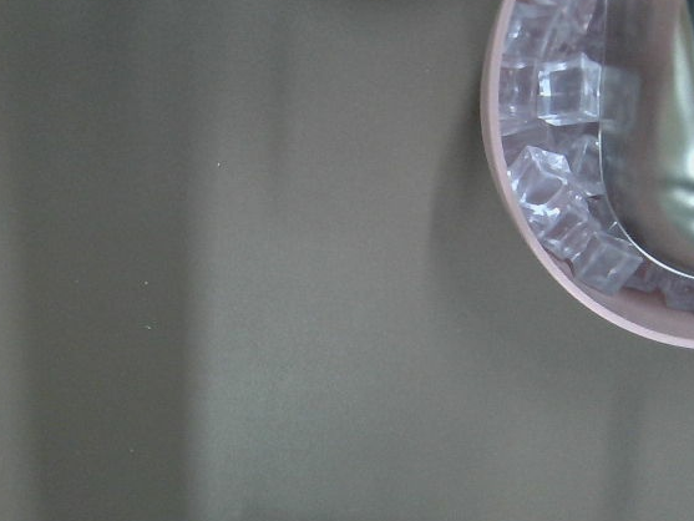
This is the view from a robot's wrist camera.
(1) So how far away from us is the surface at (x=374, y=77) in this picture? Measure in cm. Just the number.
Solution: 29.3
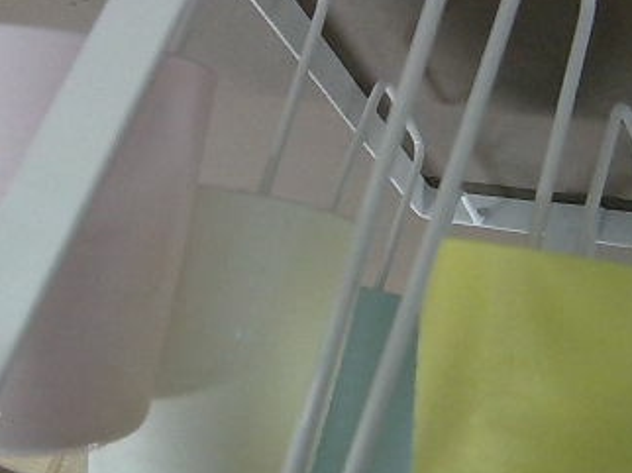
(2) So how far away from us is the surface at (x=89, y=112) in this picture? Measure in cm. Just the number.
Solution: 14.7
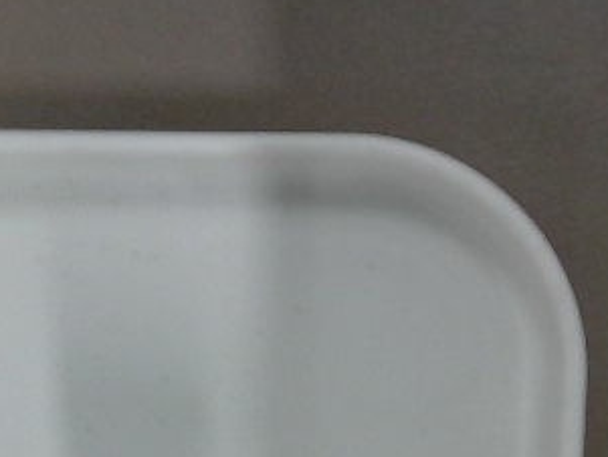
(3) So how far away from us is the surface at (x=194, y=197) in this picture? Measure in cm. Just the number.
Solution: 15.4
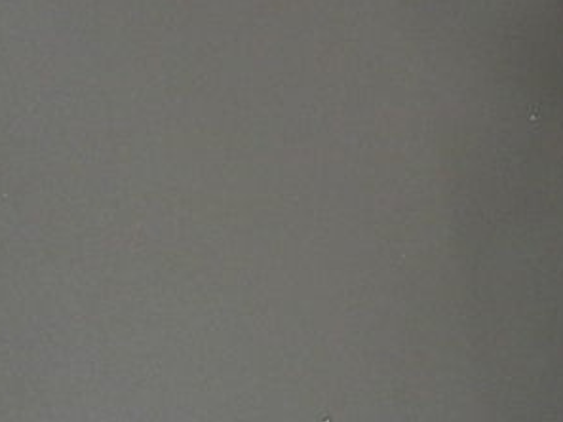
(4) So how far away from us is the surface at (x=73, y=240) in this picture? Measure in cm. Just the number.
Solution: 35.6
